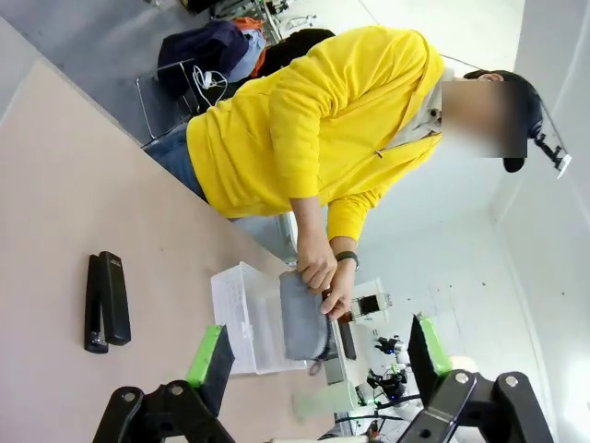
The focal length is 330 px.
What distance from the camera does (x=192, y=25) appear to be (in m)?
3.09

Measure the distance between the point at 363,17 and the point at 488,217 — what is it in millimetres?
2418

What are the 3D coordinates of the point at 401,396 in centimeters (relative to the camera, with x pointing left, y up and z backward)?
(-39.9, -64.1, -111.3)

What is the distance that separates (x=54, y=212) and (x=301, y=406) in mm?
752

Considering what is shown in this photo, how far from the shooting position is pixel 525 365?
2484 millimetres

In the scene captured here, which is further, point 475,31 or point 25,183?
point 475,31

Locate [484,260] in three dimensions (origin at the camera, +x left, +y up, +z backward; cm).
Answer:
(-194.4, -35.4, -307.4)

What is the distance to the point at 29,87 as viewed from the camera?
0.31 metres

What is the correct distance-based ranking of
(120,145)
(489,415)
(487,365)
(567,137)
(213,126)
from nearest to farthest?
(489,415) → (120,145) → (213,126) → (567,137) → (487,365)

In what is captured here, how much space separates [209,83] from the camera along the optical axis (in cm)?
187.7

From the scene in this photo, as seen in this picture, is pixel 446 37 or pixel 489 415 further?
pixel 446 37

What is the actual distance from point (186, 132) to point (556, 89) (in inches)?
106.30

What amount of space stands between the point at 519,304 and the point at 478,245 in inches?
30.17

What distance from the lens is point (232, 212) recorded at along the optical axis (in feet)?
2.87

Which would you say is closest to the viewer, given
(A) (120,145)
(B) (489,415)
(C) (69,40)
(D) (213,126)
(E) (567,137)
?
(B) (489,415)

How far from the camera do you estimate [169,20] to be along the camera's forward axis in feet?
8.38

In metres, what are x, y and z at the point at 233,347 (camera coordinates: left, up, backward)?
(0.112, -0.219, -0.574)

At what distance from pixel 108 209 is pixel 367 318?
2.20 m

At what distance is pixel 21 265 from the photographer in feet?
0.86

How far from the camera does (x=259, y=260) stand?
92.4 cm

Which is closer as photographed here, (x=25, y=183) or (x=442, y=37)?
(x=25, y=183)

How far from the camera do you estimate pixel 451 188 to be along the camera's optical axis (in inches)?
120.82

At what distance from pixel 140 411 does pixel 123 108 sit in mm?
2045
